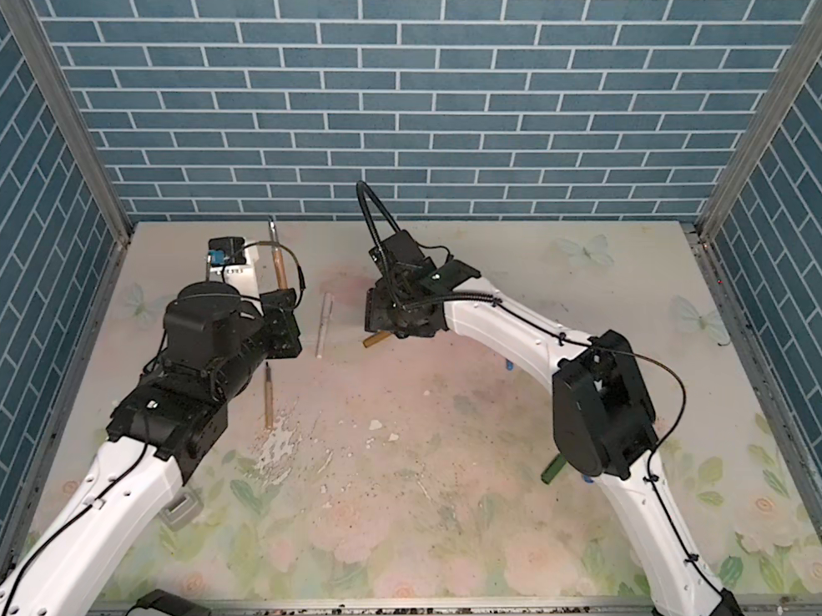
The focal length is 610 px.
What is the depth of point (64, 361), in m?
1.077
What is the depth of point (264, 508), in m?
0.881
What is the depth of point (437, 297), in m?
0.736
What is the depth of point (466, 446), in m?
0.948
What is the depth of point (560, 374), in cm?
60.2
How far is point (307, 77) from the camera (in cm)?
101.2
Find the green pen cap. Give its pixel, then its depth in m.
(551, 471), 0.911 m
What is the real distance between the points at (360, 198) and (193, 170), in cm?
49.2
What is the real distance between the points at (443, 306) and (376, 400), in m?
0.308
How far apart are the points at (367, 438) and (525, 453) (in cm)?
24.2
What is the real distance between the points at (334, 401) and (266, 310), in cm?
36.5
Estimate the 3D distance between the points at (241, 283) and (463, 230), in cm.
66.6
